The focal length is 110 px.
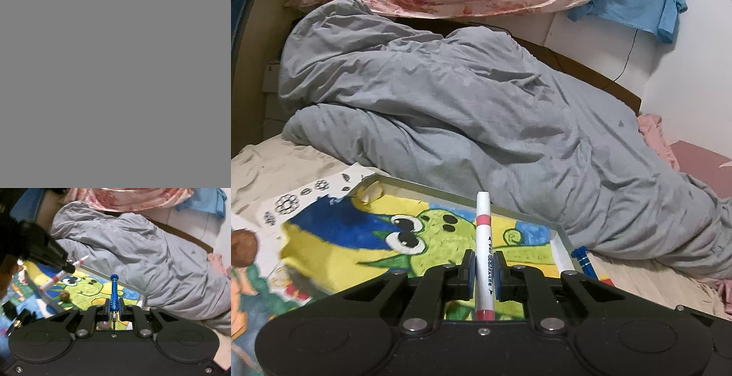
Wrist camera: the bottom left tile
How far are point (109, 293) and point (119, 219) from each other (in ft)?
1.884

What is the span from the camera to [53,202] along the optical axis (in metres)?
0.864

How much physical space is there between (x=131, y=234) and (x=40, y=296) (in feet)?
1.553

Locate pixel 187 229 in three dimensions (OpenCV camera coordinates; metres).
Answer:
(0.858, -0.557, 0.956)

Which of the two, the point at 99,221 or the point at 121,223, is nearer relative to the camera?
the point at 121,223

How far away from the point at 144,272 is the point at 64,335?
36.8 centimetres

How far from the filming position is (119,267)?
439 millimetres

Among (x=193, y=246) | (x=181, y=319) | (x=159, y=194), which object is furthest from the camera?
(x=159, y=194)

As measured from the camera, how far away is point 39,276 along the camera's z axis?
0.287 metres

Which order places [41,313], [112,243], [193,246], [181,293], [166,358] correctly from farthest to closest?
[193,246] → [112,243] → [181,293] → [41,313] → [166,358]

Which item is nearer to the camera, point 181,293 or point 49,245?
point 49,245

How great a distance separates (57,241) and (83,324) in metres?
0.740

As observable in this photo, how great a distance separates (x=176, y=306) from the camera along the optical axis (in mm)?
303

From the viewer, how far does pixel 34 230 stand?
2.97 inches

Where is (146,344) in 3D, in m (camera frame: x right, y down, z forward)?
(0.016, 0.035, 0.046)

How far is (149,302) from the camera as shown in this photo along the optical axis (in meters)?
0.354

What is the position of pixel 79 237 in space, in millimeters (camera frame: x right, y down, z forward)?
(-204, -224, 567)

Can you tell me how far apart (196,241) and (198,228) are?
0.587ft

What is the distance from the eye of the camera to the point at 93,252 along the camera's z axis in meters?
0.487

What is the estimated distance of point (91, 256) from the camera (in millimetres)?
479

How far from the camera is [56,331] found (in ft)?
0.170

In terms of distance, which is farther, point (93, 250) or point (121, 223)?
point (121, 223)

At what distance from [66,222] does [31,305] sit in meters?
0.688
